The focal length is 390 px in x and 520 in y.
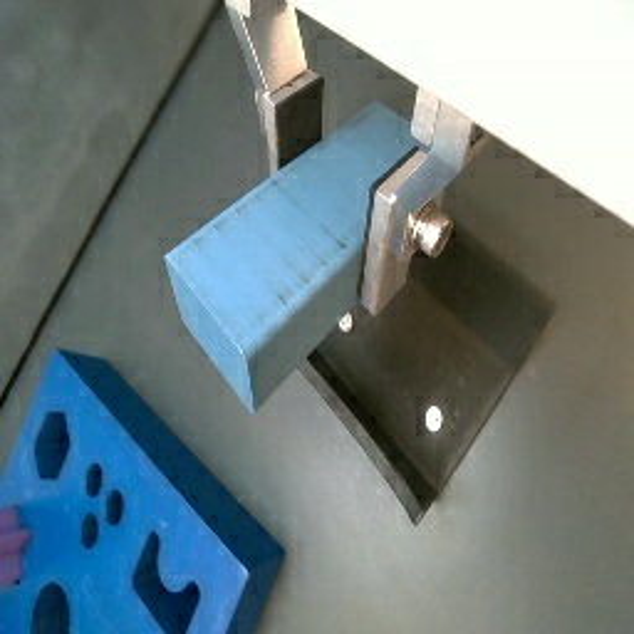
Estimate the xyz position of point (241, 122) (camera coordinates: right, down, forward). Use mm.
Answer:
(-62, -136, 354)

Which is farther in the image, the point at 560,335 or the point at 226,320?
the point at 560,335

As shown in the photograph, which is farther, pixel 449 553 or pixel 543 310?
pixel 449 553

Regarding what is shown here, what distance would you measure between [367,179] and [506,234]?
0.149 metres

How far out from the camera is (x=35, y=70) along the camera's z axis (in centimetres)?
35.7

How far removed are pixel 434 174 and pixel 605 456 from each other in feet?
0.589

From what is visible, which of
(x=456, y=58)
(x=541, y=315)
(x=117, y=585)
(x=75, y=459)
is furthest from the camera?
(x=75, y=459)

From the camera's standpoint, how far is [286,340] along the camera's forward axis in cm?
11.9

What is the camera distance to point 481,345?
0.237m

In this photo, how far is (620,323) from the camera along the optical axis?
0.217m

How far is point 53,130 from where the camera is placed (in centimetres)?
37.2

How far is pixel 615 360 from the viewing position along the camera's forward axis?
0.215m

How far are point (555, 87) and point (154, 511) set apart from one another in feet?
0.902

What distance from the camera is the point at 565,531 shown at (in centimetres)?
21.1

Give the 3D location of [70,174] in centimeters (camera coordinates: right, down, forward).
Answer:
(-24.0, -11.0, 38.6)

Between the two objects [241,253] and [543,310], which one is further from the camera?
[543,310]

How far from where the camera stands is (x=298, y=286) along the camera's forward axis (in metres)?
0.119

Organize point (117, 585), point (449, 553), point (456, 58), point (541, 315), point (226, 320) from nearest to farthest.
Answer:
point (456, 58), point (226, 320), point (541, 315), point (449, 553), point (117, 585)

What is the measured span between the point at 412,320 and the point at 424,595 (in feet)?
0.417

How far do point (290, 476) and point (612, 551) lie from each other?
189mm

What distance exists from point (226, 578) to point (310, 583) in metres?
0.061

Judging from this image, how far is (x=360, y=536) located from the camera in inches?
10.00

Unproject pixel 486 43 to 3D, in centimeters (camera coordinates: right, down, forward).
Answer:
(3.0, -3.5, 6.5)
